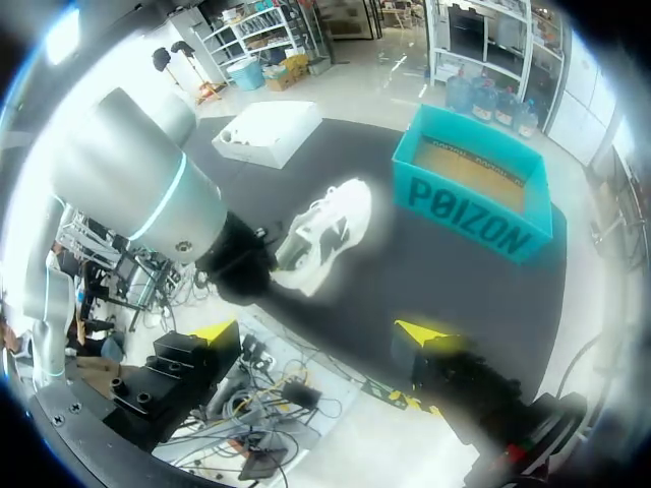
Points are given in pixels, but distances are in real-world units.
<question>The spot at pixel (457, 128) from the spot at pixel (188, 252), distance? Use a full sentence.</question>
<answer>Between the spot at pixel (457, 128) and the spot at pixel (188, 252), the distance is 693mm.</answer>
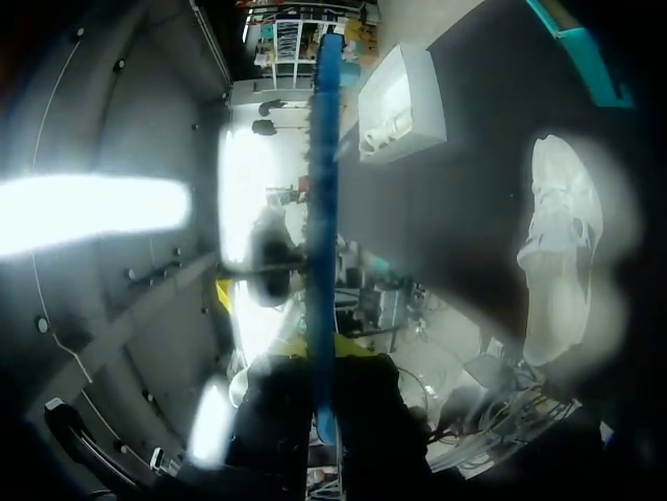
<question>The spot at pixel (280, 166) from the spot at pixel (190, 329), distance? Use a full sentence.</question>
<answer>Between the spot at pixel (280, 166) and the spot at pixel (190, 329), the distance is 3885mm.</answer>
